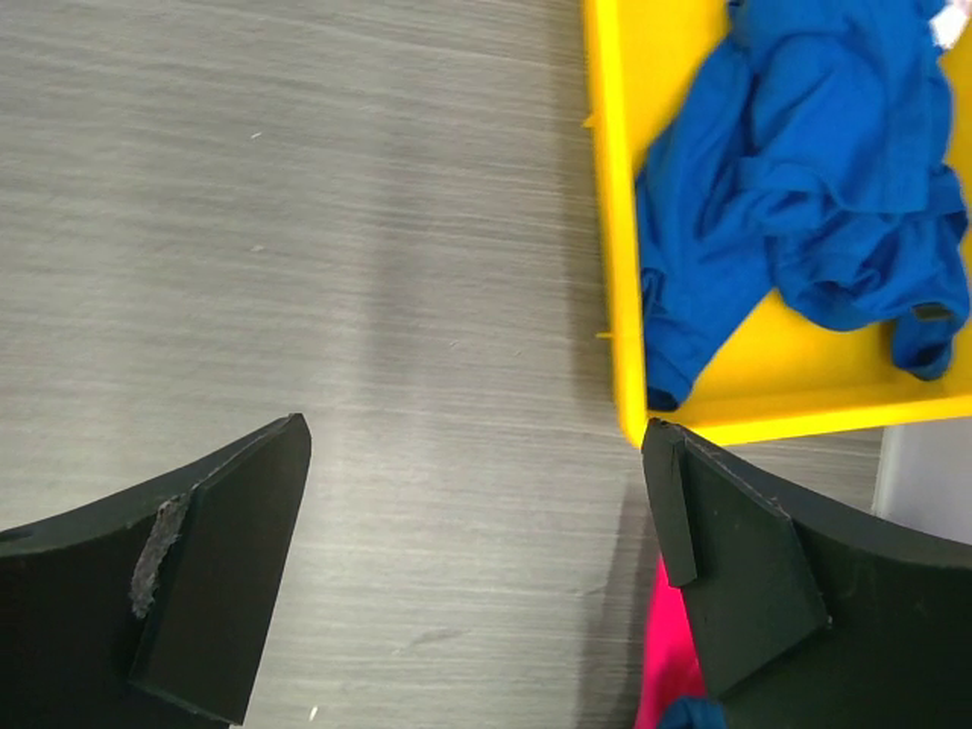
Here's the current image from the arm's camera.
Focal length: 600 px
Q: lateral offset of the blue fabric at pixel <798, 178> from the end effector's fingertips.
Around 16.8 centimetres to the right.
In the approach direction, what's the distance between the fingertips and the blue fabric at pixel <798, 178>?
About 19.8 centimetres, forward only.
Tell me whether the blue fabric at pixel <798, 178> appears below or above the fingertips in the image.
In the image, the blue fabric at pixel <798, 178> is above the fingertips.
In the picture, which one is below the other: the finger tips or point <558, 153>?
The finger tips appear below point <558, 153> in the picture.
